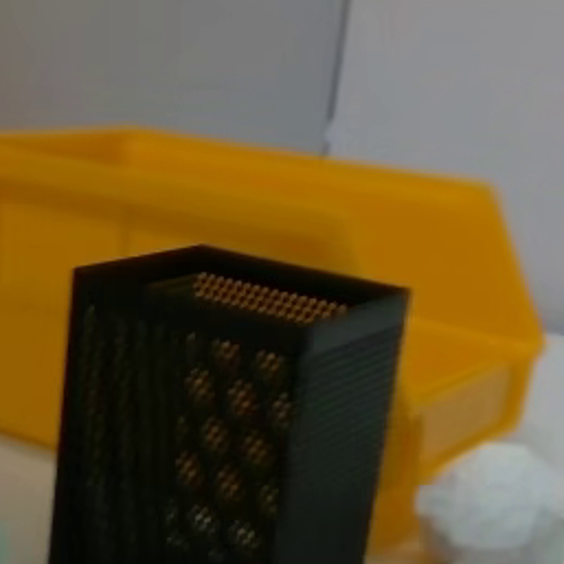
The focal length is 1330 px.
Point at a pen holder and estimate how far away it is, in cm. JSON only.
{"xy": [227, 472], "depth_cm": 35.0}
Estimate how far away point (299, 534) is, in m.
0.36
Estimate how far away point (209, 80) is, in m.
0.78
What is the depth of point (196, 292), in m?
0.42
